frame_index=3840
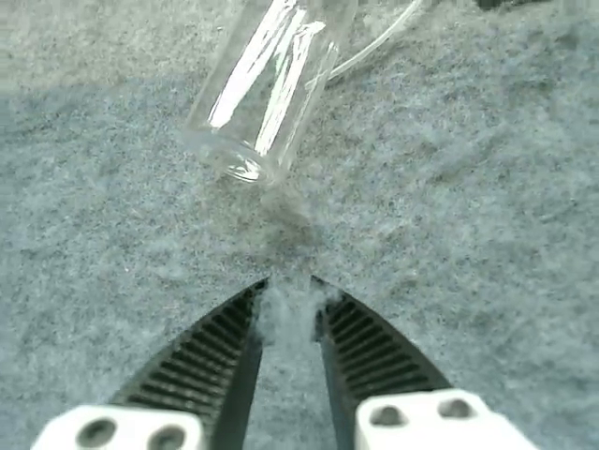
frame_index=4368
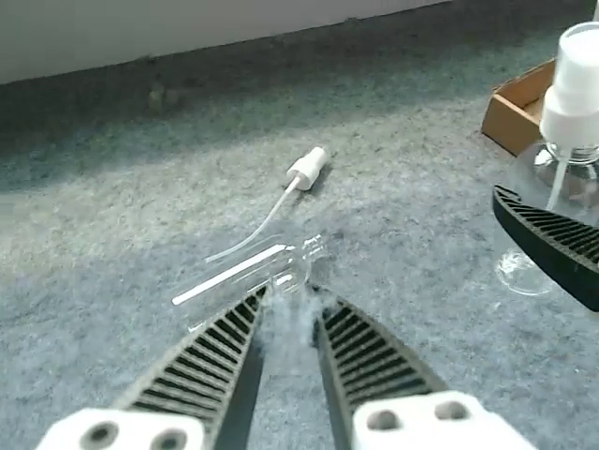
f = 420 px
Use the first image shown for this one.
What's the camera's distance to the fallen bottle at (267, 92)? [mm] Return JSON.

{"value_mm": 186}

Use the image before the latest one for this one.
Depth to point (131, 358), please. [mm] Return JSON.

{"value_mm": 161}

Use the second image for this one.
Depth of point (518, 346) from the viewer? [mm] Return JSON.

{"value_mm": 275}

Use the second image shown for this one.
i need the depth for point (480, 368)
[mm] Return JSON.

{"value_mm": 268}

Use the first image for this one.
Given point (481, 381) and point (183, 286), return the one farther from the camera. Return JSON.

{"value": "point (183, 286)"}

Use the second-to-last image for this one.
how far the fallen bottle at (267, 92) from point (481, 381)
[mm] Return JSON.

{"value_mm": 140}

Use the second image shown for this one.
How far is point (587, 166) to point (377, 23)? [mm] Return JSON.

{"value_mm": 357}

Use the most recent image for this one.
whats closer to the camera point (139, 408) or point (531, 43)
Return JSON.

{"value": "point (139, 408)"}

